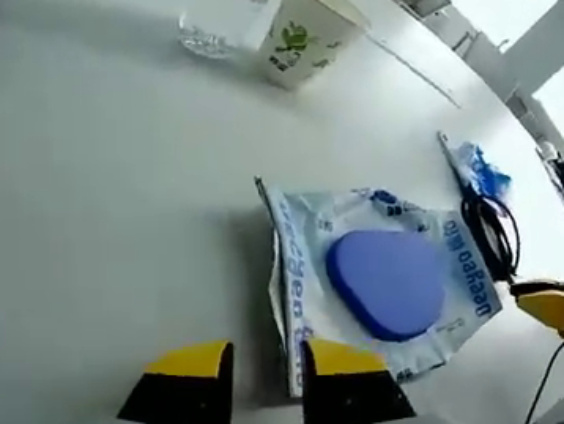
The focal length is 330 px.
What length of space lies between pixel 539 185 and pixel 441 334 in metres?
0.893

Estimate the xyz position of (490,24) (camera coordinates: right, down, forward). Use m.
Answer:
(2.386, -2.058, 2.748)

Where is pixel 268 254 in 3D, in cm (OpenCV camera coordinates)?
(-0.7, 2.3, 17.5)

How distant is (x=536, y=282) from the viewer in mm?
222

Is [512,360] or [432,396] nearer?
[432,396]

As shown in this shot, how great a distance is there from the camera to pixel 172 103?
7.50 inches

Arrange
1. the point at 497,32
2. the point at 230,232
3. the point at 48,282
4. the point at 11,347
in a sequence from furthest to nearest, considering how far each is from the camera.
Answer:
the point at 497,32 → the point at 230,232 → the point at 48,282 → the point at 11,347

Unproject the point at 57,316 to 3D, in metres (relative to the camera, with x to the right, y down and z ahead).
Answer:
(-0.089, 0.043, 0.106)

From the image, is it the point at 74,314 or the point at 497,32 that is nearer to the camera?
the point at 74,314

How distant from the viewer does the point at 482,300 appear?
0.754 ft

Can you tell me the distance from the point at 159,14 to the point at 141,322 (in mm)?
239

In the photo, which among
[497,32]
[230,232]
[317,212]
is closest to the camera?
[230,232]

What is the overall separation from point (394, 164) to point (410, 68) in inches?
12.59

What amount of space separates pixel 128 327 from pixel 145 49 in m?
0.185

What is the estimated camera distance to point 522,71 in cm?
232.6

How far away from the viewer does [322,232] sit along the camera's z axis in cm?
19.4

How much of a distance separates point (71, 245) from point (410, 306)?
190 millimetres

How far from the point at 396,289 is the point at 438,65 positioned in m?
0.692

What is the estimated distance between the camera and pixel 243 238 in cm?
17.2

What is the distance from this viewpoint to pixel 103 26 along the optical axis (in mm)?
191

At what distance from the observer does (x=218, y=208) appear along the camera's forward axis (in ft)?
0.566

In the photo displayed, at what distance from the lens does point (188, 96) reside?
200 millimetres

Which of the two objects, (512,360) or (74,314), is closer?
(74,314)
